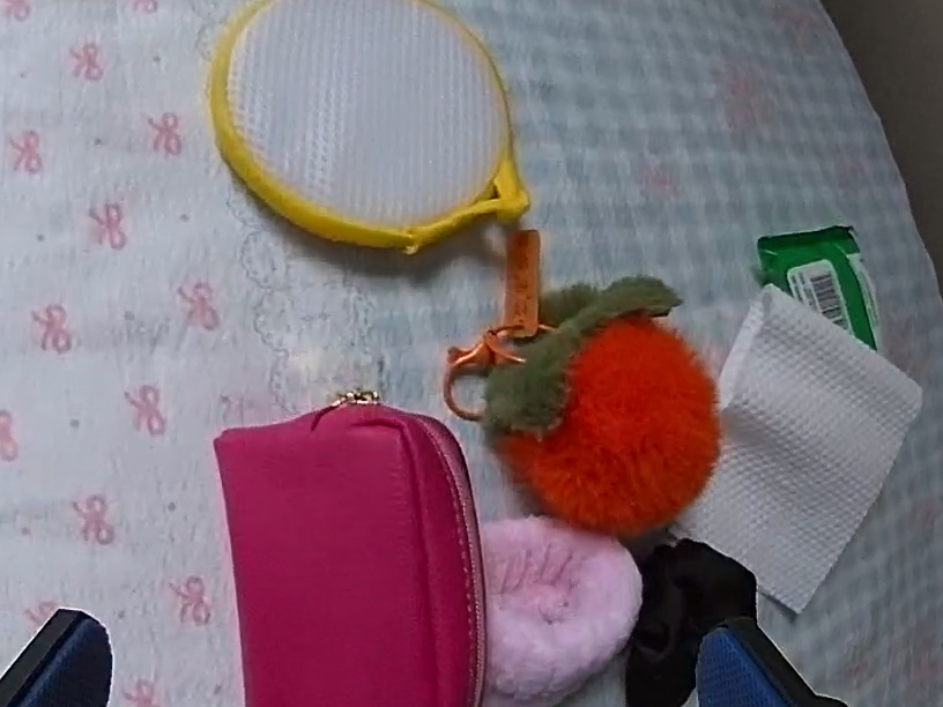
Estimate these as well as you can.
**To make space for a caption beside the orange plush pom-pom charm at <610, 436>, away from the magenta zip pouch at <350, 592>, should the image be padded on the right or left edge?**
right

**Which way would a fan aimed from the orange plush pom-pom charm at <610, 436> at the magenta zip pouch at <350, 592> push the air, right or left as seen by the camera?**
left

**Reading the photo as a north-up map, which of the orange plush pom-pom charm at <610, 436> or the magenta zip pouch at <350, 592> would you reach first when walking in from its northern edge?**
the orange plush pom-pom charm

